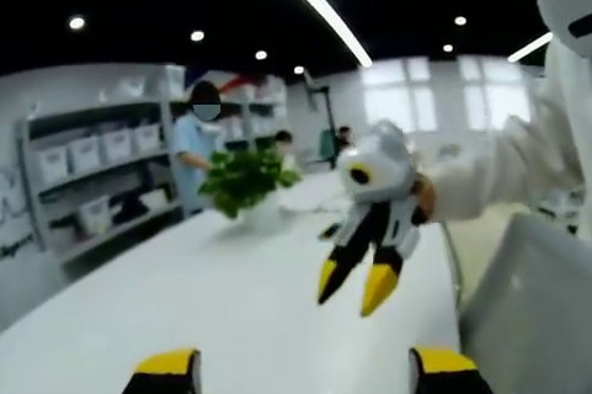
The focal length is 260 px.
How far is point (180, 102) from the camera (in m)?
2.319
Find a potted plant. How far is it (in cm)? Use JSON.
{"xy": [243, 179], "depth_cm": 83.6}
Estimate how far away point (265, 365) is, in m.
0.345
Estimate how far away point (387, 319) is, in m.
0.392
